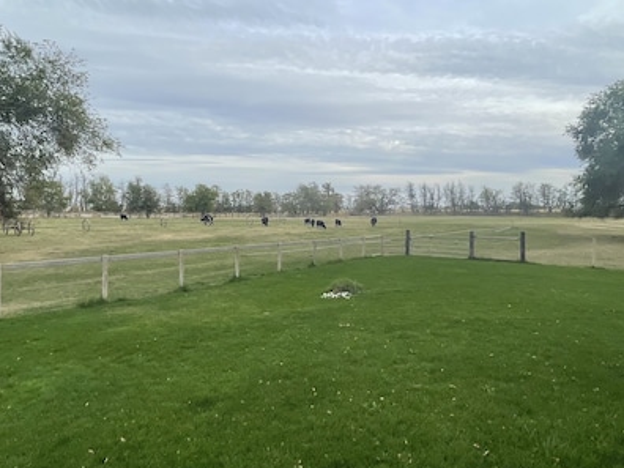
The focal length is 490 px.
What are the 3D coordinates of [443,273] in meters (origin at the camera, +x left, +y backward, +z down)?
(-4.26, -15.98, 1.26)

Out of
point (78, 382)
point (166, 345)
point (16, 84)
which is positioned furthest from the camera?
point (16, 84)

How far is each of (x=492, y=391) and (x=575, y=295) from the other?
7590mm

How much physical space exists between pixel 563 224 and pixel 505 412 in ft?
206

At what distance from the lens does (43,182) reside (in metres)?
22.8

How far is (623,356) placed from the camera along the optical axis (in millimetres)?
6210

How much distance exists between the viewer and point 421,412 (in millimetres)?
4596

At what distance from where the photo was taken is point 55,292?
42.9 feet

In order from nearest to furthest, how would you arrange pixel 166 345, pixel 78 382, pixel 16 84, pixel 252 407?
pixel 252 407
pixel 78 382
pixel 166 345
pixel 16 84

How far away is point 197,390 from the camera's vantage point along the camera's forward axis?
17.3ft

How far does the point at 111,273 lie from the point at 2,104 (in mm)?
8374

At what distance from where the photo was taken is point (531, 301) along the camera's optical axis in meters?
10.3

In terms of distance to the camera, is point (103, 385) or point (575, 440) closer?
point (575, 440)

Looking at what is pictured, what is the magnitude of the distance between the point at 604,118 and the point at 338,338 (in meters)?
39.5

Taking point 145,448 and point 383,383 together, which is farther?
point 383,383

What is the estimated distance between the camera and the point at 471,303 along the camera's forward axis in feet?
33.1

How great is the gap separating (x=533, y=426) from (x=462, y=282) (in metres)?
9.55

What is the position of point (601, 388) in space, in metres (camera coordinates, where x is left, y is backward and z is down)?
(-3.00, -5.16, 1.60)

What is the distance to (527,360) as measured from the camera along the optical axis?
6070 mm

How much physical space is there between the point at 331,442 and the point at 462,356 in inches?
110

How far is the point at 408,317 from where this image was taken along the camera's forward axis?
8.67 metres

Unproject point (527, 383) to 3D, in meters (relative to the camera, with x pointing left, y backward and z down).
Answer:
(-2.28, -5.28, 1.58)
